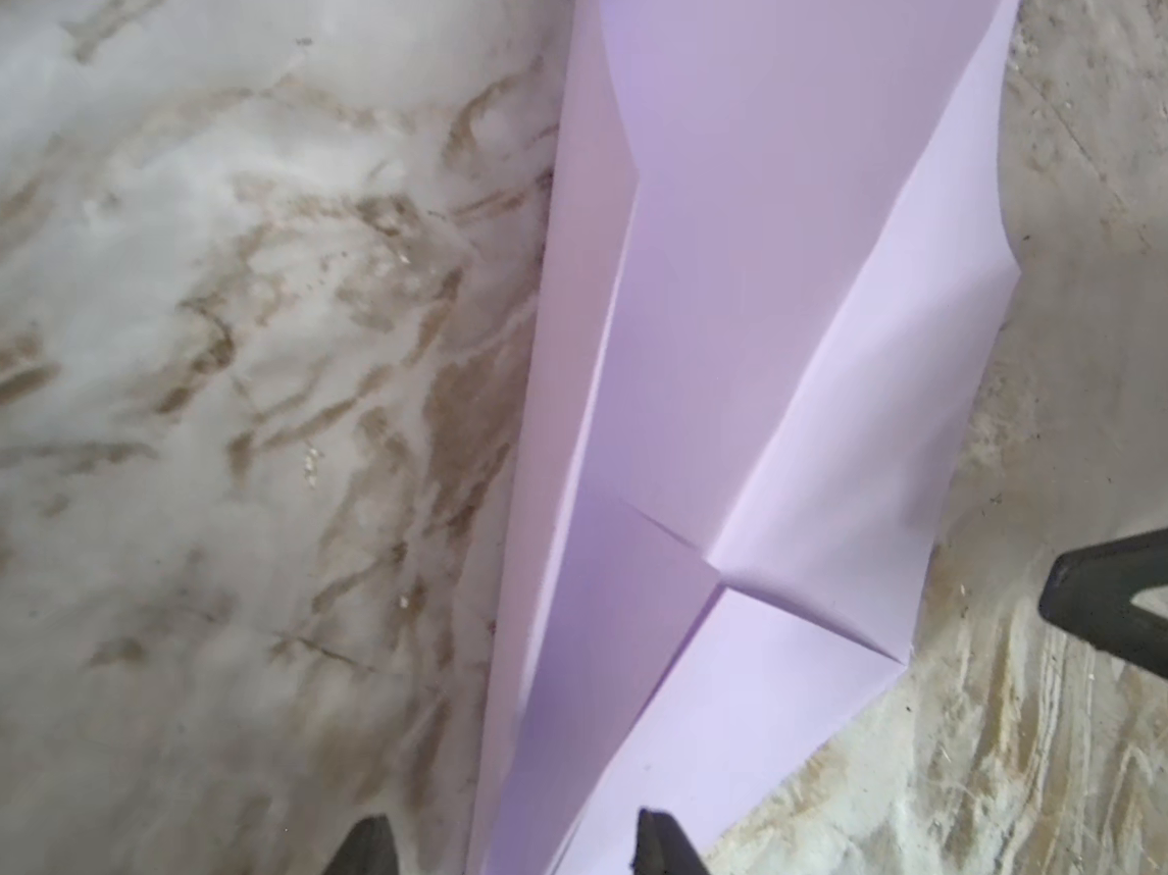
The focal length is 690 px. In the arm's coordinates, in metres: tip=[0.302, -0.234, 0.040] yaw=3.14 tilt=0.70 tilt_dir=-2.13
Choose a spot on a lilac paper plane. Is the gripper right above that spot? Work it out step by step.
Lilac paper plane: pixel (761, 379)
Spot straight below the gripper: (439, 795)
Offset right in the picture ≈ 0.039 m
Offset up in the picture ≈ 0.065 m
Picture right, in the arm's axes = (cos(yaw), sin(yaw)) = (cos(3.14), sin(3.14)) = (-1.000, 0.002)
Picture up, in the arm's axes = (-sin(yaw), cos(yaw)) = (-0.002, -1.000)
Move = offset right * picture right + offset up * picture up = 0.039 * (-1.000, 0.002) + 0.065 * (-0.002, -1.000) = (-0.039, -0.065) m
Target = tip + move = (0.302, -0.234) + (-0.039, -0.065) = (0.263, -0.299) m
Distance to move = sqrt((-0.039)^2 + (-0.065)^2) = 0.076 m
Lined up (within 0.02 m)? 0.076 >= 0.02, so no
